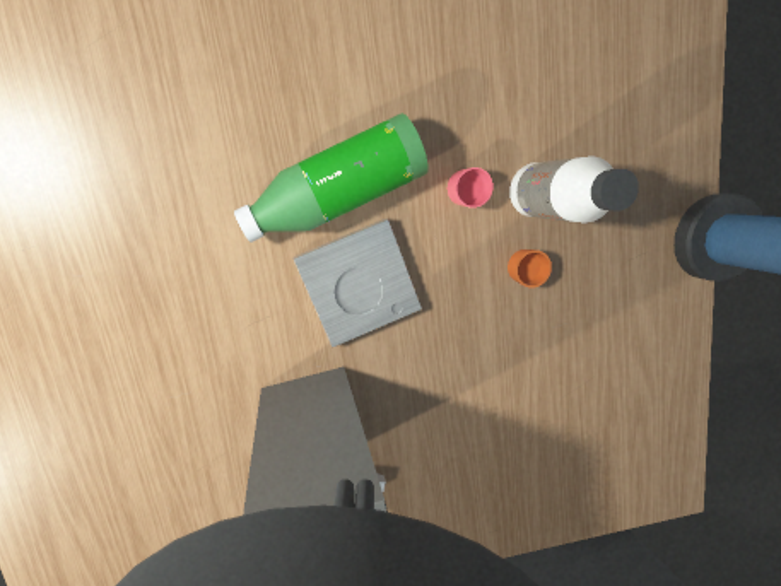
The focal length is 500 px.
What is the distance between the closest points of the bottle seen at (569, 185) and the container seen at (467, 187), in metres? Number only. 0.03
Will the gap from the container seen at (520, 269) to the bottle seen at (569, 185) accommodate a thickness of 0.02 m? yes
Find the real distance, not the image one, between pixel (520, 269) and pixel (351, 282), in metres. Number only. 0.17
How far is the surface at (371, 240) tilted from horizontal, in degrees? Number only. 1
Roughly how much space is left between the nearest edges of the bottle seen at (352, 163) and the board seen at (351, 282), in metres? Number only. 0.02
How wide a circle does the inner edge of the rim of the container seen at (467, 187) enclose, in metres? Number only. 0.03
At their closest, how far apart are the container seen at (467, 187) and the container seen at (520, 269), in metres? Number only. 0.07
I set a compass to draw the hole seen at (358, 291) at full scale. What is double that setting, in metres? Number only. 0.05
